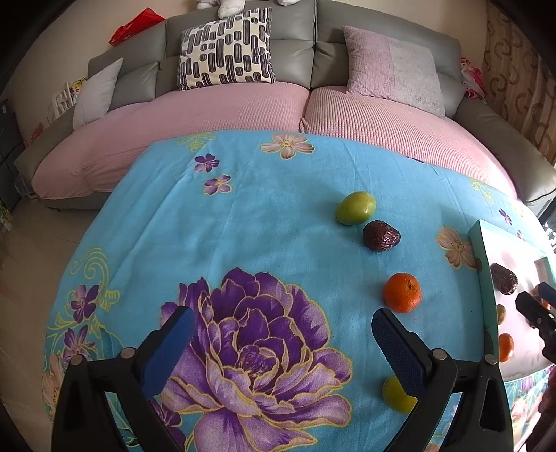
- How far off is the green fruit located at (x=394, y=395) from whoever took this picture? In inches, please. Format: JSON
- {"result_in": 4.7}
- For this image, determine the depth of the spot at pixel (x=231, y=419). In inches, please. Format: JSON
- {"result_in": 5.0}
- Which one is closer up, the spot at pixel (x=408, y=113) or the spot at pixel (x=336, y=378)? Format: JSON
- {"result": "spot at pixel (x=336, y=378)"}
